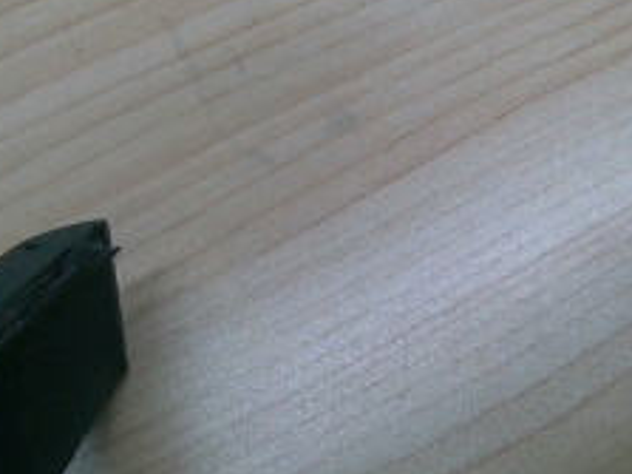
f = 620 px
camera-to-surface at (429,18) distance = 4.9 inches
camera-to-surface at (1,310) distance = 2.5 inches
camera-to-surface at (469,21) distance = 4.8 inches
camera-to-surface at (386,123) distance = 4.5 inches
